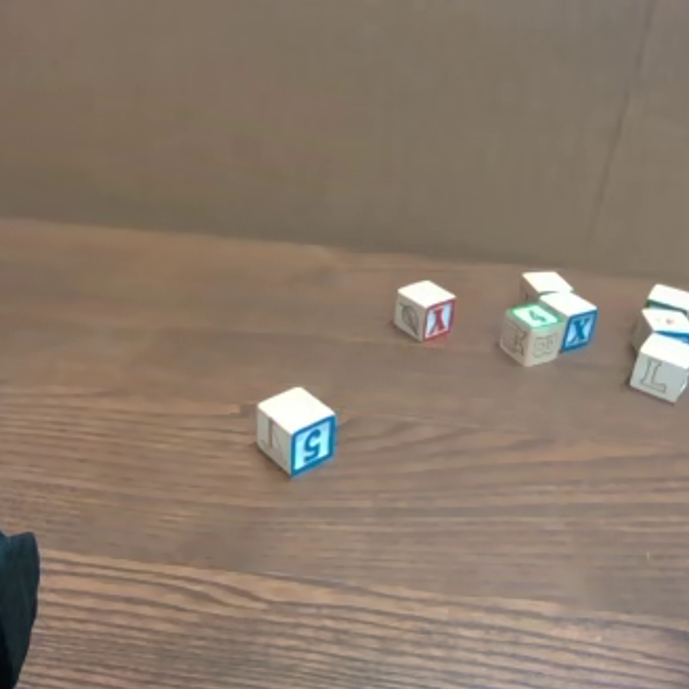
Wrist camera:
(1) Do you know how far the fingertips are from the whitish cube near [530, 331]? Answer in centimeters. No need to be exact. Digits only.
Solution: 38
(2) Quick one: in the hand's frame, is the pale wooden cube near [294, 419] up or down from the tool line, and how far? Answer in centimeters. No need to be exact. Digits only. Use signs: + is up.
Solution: -13
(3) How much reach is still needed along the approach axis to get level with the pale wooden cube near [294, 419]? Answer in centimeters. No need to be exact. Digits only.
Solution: 22
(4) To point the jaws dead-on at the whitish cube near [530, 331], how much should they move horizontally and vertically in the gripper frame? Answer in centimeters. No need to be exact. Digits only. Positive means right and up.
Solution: 12, -13
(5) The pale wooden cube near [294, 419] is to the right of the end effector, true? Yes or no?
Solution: no
